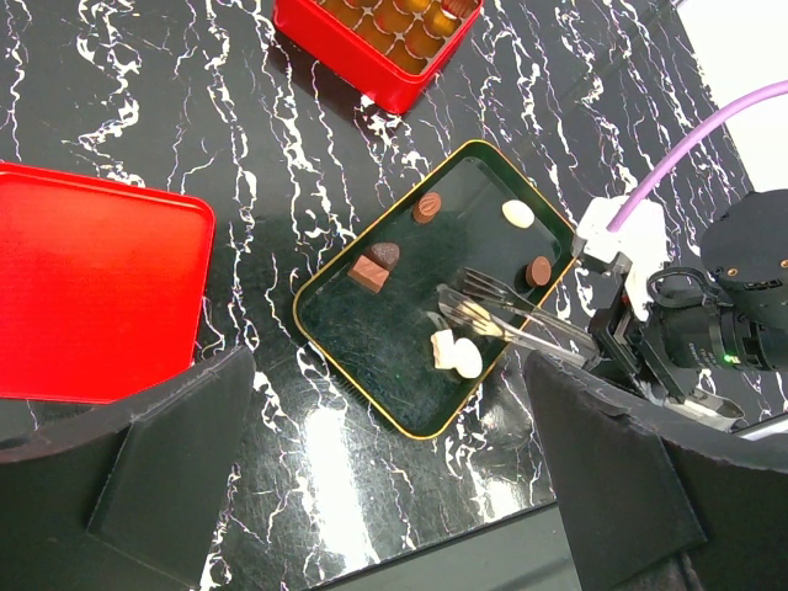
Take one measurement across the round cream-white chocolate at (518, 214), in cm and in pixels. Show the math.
Physical span ~ 3.7 cm
Edges: (507, 202), (529, 225)
Span in the image = sqrt((529 - 507)**2 + (225 - 202)**2) = 32 px
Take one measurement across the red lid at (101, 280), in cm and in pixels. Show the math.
Physical span ~ 18.9 cm
Edges: (93, 402), (108, 181)
Span in the image = sqrt((108 - 93)**2 + (402 - 181)**2) = 222 px
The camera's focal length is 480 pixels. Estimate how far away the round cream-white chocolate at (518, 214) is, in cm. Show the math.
Depth = focal length * physical span / span in the image = 480 * 3.7 / 32 = 55.5 cm
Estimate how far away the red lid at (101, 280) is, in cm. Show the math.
Depth = focal length * physical span / span in the image = 480 * 18.9 / 222 = 40.9 cm
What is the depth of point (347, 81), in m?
0.536
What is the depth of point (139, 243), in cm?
41.3
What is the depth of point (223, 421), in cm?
12.2
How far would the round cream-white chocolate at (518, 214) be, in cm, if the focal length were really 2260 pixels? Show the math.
Depth = focal length * physical span / span in the image = 2260 * 3.7 / 32 = 261.3 cm
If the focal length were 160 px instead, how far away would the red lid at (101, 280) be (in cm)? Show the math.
Depth = focal length * physical span / span in the image = 160 * 18.9 / 222 = 13.6 cm
